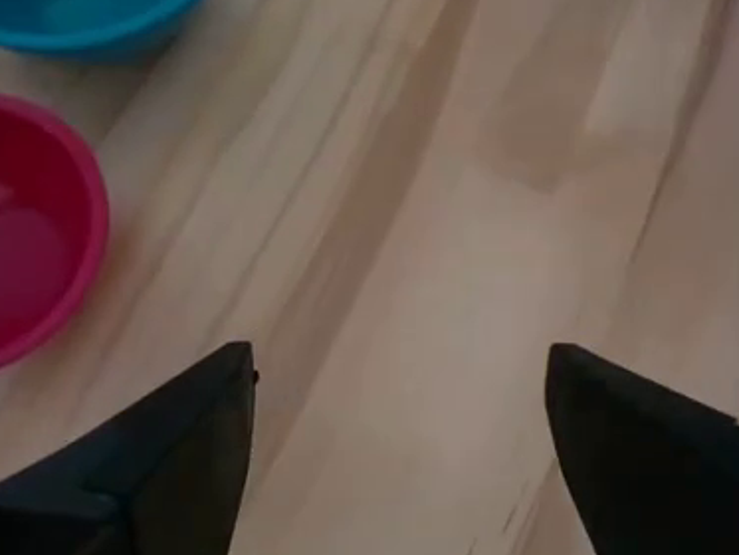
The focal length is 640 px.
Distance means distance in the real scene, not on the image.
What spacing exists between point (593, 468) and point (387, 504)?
199 mm

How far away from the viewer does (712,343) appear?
30.7 centimetres

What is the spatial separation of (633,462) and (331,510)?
213 millimetres

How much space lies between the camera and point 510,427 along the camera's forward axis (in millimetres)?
290

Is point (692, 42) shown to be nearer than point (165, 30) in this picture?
No

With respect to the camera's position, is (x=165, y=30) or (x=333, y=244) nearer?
(x=165, y=30)

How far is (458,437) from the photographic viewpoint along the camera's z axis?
0.29 metres

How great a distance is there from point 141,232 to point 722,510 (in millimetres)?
280

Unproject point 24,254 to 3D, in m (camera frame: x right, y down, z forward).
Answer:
(-0.156, -0.010, 0.286)

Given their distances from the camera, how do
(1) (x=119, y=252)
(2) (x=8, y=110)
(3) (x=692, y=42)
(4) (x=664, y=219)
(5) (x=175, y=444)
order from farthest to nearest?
(3) (x=692, y=42), (4) (x=664, y=219), (1) (x=119, y=252), (2) (x=8, y=110), (5) (x=175, y=444)

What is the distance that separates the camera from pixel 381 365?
29.3 centimetres

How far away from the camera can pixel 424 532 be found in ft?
0.90

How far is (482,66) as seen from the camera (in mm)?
341

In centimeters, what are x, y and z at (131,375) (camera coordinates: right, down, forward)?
(-10.6, 4.4, 28.4)

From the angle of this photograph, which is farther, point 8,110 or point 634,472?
point 8,110

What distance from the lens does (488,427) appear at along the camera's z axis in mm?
289

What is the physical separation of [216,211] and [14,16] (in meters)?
0.14

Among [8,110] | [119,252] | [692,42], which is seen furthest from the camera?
[692,42]

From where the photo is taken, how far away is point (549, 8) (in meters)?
0.35

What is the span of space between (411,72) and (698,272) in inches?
6.95

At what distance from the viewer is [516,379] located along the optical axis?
29.6 centimetres

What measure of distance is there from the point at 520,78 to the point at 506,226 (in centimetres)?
8.6

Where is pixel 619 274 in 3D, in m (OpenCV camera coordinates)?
(0.121, -0.002, 0.313)
